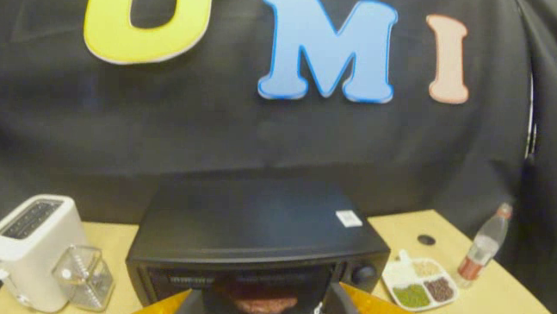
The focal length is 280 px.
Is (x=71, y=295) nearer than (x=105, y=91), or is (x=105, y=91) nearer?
(x=71, y=295)

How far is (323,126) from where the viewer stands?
634 millimetres

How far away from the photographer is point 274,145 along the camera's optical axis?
625mm

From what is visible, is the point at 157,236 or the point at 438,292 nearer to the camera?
the point at 157,236

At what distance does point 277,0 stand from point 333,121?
34.5cm

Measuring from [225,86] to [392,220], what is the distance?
1.960ft

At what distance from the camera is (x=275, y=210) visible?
420 mm

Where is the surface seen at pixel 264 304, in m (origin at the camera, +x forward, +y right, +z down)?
(0.343, -0.016, 0.238)

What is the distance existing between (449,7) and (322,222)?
32.18 inches

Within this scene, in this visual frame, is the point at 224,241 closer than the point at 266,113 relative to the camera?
Yes

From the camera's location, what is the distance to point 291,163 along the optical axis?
2.126 feet

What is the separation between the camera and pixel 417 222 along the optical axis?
0.710 m

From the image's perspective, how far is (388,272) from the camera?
49.8 cm

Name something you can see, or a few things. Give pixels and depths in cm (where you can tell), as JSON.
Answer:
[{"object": "metal electric oven", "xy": [257, 238], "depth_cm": 34.3}, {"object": "clear plastic container", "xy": [86, 277]}, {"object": "clear bottle", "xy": [484, 249]}, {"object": "white two-slot toaster", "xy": [34, 263], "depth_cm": 27.1}, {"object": "pale wooden table", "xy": [506, 298]}]

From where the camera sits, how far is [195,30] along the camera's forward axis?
0.509 metres

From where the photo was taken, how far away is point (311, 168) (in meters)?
0.663

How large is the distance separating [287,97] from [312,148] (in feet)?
0.493

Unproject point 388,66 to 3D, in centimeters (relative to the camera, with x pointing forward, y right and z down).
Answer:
(62.2, 28.0, -25.7)
